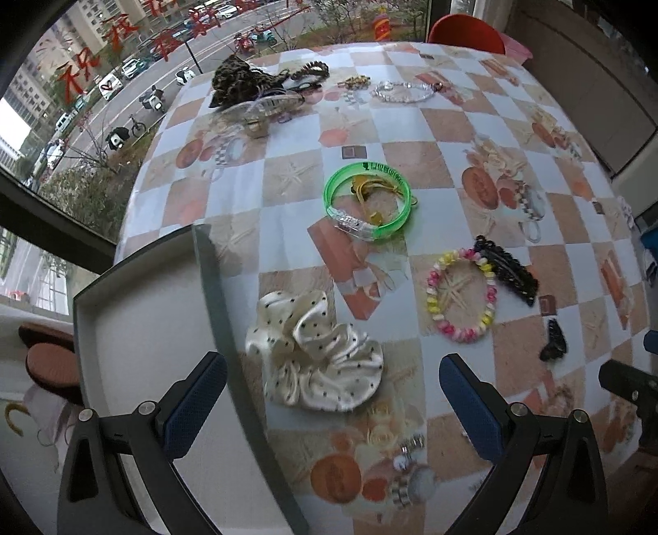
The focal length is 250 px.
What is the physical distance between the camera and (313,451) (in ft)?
0.563

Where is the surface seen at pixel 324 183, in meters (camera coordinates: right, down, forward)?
(-0.007, -0.094, 0.232)

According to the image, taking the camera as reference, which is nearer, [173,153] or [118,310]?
[118,310]

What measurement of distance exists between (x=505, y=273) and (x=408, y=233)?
0.096m

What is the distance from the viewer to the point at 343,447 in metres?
0.171

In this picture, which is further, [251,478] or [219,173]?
[219,173]

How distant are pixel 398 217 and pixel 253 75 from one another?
0.997ft

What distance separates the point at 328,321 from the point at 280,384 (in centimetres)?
5.3

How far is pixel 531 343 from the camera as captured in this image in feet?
0.574

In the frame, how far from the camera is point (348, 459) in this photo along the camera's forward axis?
0.549 feet

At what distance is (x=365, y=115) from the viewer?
25.6 centimetres

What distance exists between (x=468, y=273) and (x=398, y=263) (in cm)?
6.4

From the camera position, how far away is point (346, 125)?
0.253 meters

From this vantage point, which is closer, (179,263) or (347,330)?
(347,330)

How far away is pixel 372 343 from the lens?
17.8 cm

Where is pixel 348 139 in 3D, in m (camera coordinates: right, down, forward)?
(0.019, -0.154, 0.247)

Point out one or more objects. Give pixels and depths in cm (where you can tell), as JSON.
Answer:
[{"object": "cream dotted scrunchie", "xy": [314, 356], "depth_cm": 16.5}, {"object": "leopard scrunchie", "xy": [238, 78], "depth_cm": 25.3}, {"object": "braided hair tie", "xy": [311, 69]}, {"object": "green bangle", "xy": [367, 202]}, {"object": "crystal bracelet", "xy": [403, 90]}, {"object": "red chair", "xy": [466, 29]}]

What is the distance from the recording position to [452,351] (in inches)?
7.22
